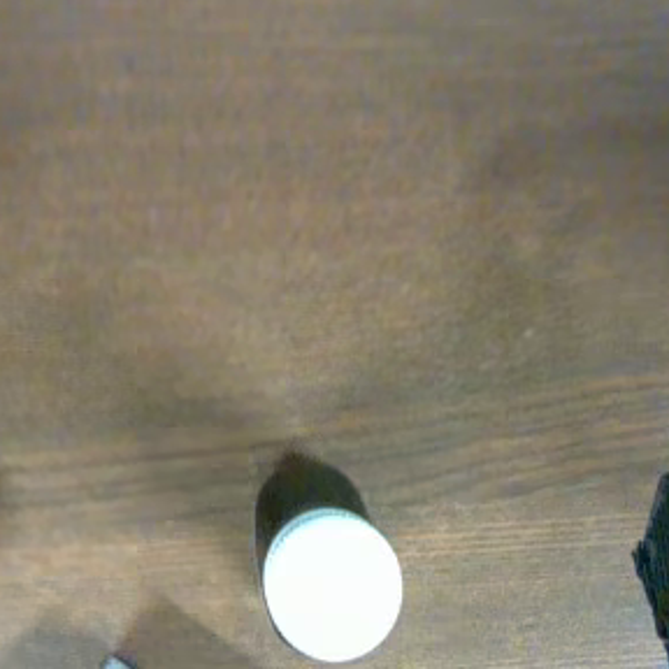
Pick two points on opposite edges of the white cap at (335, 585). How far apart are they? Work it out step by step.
True span ~ 3.0 cm
Opposite edges: (263, 585), (400, 585)
Apparent span = 400 - 263 = 137 px
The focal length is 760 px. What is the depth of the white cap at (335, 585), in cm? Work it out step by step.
Depth = focal length * true span / apparent span = 760 * 3.0 / 137 = 16.6 cm
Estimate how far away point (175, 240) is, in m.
0.30
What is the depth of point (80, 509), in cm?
27.1
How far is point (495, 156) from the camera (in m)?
0.32
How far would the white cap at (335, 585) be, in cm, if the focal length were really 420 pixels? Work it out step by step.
Depth = focal length * true span / apparent span = 420 * 3.0 / 137 = 9.2 cm
